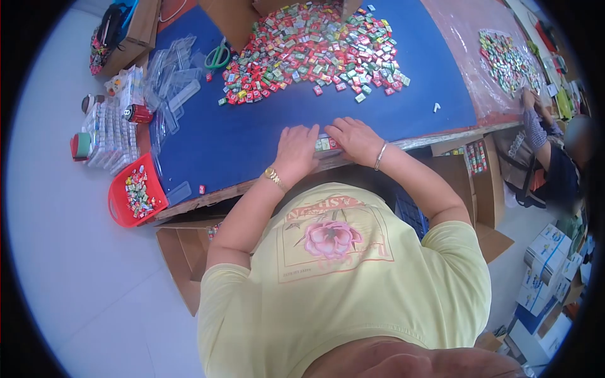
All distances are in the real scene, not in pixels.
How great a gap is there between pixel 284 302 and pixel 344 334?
7.3 centimetres

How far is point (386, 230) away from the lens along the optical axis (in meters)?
0.244

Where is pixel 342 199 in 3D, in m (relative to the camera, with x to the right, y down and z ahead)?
(0.070, 0.014, 0.350)

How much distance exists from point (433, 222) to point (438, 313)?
24.9 cm

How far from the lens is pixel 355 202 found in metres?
0.344

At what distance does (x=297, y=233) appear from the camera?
268 millimetres

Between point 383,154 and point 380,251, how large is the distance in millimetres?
190

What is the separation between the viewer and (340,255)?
224 millimetres

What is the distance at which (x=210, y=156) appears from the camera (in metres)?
0.519

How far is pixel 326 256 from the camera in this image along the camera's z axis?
0.231 meters

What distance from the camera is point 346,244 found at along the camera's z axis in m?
0.236

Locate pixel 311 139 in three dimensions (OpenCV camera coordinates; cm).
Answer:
(1.6, -10.8, 38.8)

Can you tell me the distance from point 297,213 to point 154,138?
60.1 cm

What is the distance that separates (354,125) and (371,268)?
28.5cm

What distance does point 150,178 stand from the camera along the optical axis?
1.836ft

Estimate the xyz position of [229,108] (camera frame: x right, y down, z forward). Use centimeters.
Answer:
(-21.1, -23.7, 49.1)

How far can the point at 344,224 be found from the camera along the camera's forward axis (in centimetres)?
25.9
